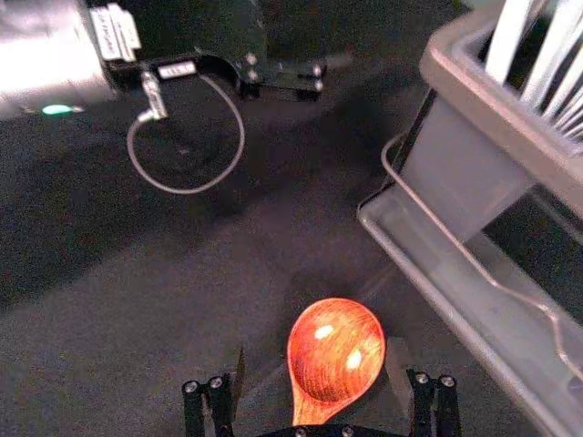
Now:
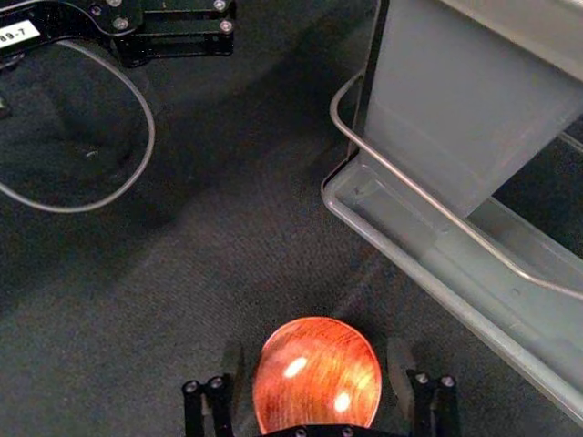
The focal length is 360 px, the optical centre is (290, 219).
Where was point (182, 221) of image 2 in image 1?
[248, 215]
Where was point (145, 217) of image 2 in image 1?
[220, 207]
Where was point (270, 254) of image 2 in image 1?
[311, 250]
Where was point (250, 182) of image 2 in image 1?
[303, 194]
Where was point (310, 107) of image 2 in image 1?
[356, 145]
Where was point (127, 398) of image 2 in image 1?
[189, 338]
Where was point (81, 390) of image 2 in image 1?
[156, 326]
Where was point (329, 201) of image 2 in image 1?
[363, 219]
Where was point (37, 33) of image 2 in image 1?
[195, 71]
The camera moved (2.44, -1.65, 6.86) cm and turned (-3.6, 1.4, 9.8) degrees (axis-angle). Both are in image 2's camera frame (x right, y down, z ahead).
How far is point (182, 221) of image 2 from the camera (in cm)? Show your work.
Match in image 1: (248, 215)
Lens distortion: small
Without the rotation = (248, 215) rotated by (3.6, -1.4, -9.8) degrees = (237, 200)
Parallax in x = 237 - 182 = 55 px
Pixels from centre = 237 - 290 = -53 px
Depth = (focal length * move right - pixels from centre * move ahead) / parallax = (360 * 2.44 - (-53) * 6.86) / 55 = (878.4 - (-363.58)) / 55 = 1241.98 / 55 = 22.6 cm
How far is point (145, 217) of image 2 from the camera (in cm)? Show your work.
Match in image 1: (220, 207)
Lens distortion: small
Without the rotation = (220, 207) rotated by (3.6, -1.4, -9.8) degrees = (208, 197)
Parallax in x = 208 - 145 = 63 px
Pixels from centre = 208 - 290 = -82 px
Depth = (focal length * move right - pixels from centre * move ahead) / parallax = (360 * 2.44 - (-82) * 6.86) / 63 = (878.4 - (-562.52)) / 63 = 1440.92 / 63 = 22.9 cm
